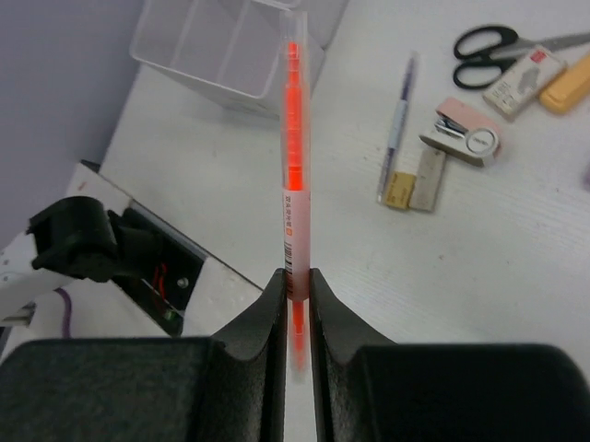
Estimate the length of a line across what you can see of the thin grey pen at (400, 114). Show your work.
Physical size ~ 15.5 cm
Edges: (379, 203), (415, 52)
Size in pixels = sqrt((415 - 379)**2 + (203 - 52)**2) = 155 px
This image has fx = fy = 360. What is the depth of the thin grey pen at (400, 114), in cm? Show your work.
Depth = focal length * physical size / size in pixels = 360 * 15.5 / 155 = 36.0 cm
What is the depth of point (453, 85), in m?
0.332
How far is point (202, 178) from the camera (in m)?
0.491
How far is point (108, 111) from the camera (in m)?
0.658
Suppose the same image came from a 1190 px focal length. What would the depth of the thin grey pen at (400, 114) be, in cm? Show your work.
Depth = focal length * physical size / size in pixels = 1190 * 15.5 / 155 = 119.0 cm
